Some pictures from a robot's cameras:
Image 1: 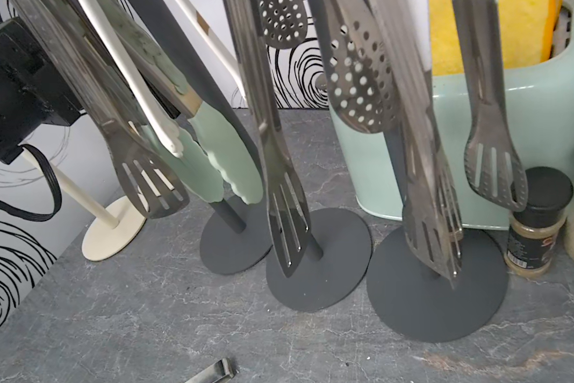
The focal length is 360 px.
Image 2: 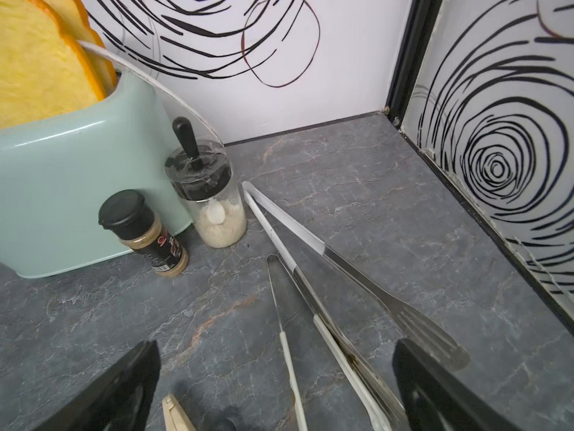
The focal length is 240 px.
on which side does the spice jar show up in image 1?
right

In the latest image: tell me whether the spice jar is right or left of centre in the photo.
left

